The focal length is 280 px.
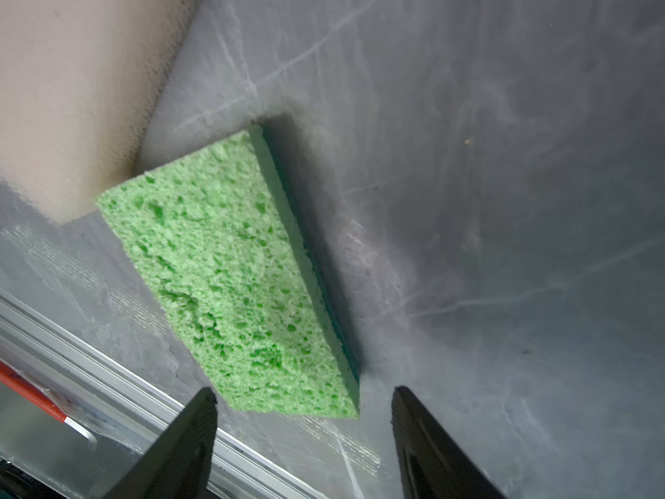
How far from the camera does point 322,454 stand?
0.183m

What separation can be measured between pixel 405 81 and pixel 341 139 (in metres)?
0.022

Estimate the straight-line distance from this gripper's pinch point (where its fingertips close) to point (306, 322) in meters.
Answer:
0.024

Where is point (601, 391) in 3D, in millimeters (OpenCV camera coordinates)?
(97, 48, 114)

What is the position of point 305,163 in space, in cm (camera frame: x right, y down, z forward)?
(-1.0, -2.7, 9.3)

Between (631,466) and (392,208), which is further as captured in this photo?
(631,466)

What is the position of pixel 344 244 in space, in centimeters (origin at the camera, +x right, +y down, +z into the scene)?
(0.4, -0.2, 10.5)

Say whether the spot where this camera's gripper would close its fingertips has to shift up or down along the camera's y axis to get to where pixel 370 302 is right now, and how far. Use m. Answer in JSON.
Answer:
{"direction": "up", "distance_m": 0.028}

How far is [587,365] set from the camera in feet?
0.361

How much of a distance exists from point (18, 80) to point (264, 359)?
0.117 meters

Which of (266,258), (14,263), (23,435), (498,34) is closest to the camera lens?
(498,34)

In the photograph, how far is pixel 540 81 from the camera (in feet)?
0.237

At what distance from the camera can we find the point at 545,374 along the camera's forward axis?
11.6 centimetres

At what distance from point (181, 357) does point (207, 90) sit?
0.483ft

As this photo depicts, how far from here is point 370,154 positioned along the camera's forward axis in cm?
8.7

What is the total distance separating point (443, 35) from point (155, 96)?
0.090 metres

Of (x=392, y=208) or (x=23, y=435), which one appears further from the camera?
(x=23, y=435)

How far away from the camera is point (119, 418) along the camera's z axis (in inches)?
9.27

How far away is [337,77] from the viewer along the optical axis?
0.258 ft

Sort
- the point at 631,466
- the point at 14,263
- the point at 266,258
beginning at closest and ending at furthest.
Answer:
the point at 266,258, the point at 631,466, the point at 14,263

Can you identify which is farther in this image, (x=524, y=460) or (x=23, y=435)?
(x=23, y=435)

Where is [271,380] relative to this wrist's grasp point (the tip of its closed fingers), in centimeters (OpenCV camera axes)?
(-1.7, 0.6, 2.8)

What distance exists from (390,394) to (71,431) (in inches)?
14.40

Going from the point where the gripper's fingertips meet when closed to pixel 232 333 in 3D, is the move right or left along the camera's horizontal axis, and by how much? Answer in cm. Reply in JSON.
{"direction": "left", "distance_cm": 3.1}

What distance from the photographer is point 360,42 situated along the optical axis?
0.074 meters

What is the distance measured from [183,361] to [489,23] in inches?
7.87

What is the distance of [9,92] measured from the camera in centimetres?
7.1
